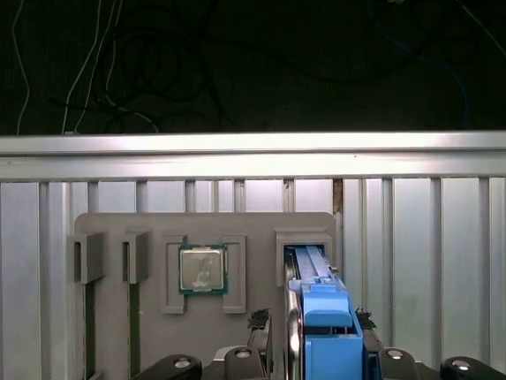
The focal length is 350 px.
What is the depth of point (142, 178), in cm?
28.2
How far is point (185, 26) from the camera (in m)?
1.110
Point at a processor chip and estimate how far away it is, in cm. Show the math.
Position in the image: (203, 262)
Edges: (179, 269), (225, 269)
Size in the image = 225 - 179 = 46 px
Physical size ≈ 3.5 cm
Distance = focal length * physical size / size in the image = 350 * 3.5 / 46 = 26.6 cm
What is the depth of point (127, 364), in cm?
27.0
